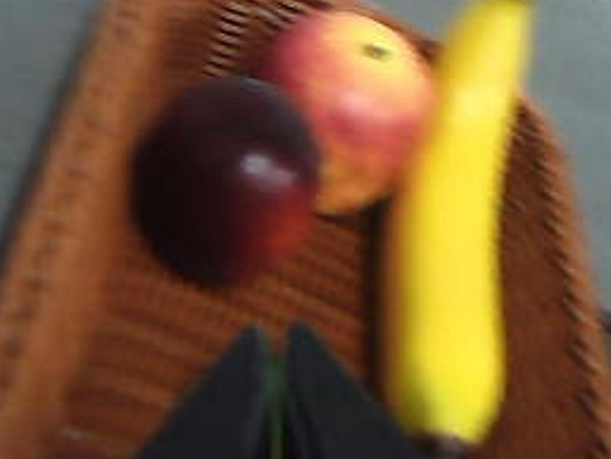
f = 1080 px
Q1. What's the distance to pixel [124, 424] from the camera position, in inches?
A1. Approximately 12.5in.

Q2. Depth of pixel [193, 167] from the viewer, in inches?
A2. Depth: 13.2in.

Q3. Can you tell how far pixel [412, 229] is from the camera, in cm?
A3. Estimated at 38.6cm.

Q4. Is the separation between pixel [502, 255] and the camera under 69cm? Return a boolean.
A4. True

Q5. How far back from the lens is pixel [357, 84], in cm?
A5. Around 37.6cm.

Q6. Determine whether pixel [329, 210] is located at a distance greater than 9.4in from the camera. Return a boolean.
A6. True

